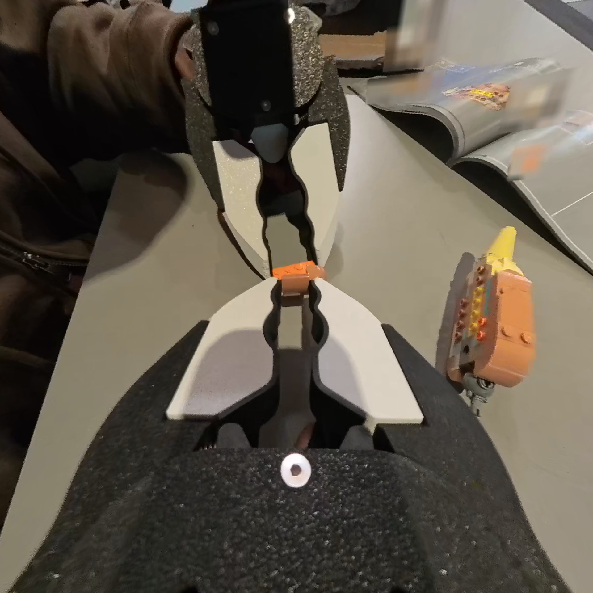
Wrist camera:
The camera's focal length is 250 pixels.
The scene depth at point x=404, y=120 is 268 millimetres.
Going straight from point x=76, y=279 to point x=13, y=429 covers 115 millimetres.
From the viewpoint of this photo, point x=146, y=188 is 246 millimetres away.
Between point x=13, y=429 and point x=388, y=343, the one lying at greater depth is point x=13, y=429.
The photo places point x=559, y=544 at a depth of 119 millimetres.
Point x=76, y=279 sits 213 millimetres from the camera.
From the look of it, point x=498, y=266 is 144 millimetres from the camera.
